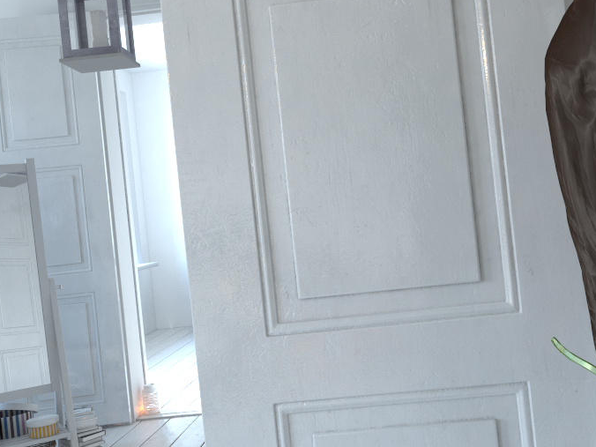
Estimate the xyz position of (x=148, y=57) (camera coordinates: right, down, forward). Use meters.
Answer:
(-1.50, -1.67, 7.95)

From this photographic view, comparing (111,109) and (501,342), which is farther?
(111,109)

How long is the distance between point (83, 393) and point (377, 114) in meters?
3.66

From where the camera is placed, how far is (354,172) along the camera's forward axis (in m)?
1.29

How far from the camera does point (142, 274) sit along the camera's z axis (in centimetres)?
841

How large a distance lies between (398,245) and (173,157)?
754 centimetres

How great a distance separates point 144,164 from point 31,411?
199 inches

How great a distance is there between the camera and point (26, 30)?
448 cm

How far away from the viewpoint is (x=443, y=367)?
4.18 feet

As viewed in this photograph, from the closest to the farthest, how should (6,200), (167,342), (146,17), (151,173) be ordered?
(6,200)
(146,17)
(167,342)
(151,173)

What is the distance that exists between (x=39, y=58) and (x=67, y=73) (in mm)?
172

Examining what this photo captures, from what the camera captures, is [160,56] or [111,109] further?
[160,56]

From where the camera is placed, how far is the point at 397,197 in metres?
1.28

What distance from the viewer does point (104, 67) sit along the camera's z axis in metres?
2.99

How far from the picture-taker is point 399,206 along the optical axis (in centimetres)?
128

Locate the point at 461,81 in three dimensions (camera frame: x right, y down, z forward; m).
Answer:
(0.27, -0.23, 1.27)

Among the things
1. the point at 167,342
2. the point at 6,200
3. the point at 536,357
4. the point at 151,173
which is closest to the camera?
the point at 536,357

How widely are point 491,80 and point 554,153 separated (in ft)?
1.07

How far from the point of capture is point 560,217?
1.25 metres

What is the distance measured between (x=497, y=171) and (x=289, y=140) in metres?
0.35

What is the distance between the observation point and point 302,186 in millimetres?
1300

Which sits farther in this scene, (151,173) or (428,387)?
(151,173)

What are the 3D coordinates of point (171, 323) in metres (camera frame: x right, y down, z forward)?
(-1.37, 1.08, 8.67)
